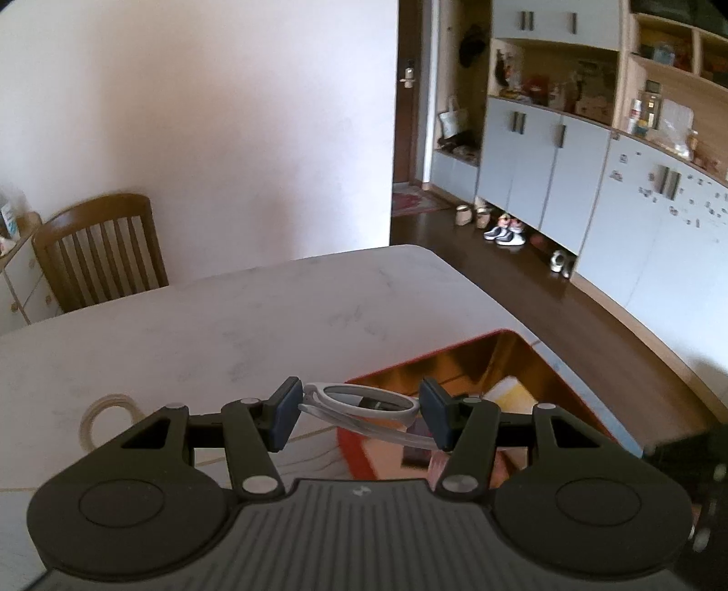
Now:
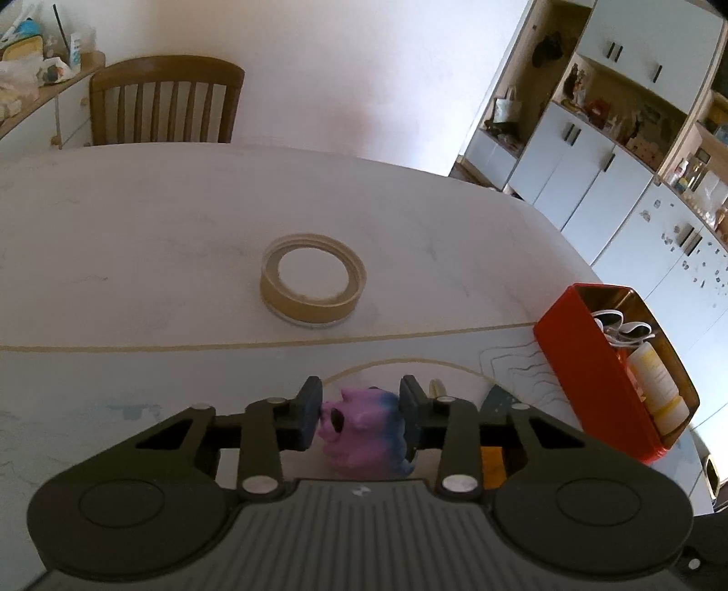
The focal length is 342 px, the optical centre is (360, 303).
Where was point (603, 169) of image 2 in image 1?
[559, 146]
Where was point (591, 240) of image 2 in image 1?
[573, 226]
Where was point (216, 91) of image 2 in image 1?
[134, 222]
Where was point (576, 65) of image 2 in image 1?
[499, 50]
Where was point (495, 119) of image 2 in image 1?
[446, 135]
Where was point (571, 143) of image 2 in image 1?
[521, 132]
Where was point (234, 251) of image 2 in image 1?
[85, 416]
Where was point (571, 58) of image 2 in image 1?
[491, 45]
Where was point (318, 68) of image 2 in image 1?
[218, 167]
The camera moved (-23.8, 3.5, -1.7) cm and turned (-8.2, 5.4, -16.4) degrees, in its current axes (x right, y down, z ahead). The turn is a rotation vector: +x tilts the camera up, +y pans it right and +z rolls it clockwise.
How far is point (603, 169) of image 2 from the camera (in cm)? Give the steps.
Same point in image 1: (559, 146)
Lens distortion: too large to triangulate
Depth ≈ 158.3 cm
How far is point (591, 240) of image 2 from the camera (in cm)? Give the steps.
Same point in image 1: (573, 226)
Lens distortion: too large to triangulate
Depth ≈ 174.6 cm
